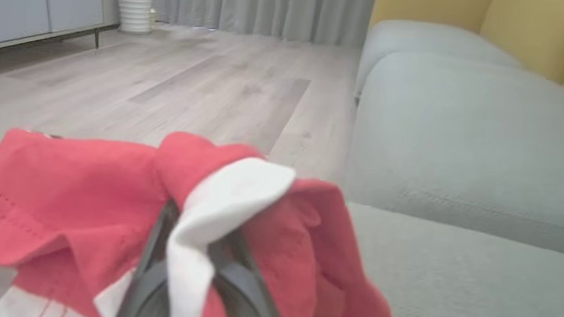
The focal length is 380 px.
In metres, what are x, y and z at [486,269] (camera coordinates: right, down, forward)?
(0.176, 0.098, 0.373)

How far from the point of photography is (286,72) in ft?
8.377

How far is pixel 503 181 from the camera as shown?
24.10 inches

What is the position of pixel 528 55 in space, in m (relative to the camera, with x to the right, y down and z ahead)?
(0.975, -0.413, 1.784)

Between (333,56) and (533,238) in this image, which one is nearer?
(533,238)

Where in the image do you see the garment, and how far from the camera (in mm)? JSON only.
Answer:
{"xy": [69, 208], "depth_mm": 102}

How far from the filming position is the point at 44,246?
9.6 cm

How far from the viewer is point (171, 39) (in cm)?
308.4

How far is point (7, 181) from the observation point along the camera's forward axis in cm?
10.5

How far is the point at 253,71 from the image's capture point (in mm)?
2488

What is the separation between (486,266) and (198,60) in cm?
240.8

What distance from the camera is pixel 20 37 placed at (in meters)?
1.848

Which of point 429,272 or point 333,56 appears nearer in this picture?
point 429,272

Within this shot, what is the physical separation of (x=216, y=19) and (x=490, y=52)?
103.70 inches

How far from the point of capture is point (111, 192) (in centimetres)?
10.4

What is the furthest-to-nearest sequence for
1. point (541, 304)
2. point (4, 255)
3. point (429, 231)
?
1. point (429, 231)
2. point (541, 304)
3. point (4, 255)

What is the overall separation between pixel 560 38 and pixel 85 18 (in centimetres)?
241.2
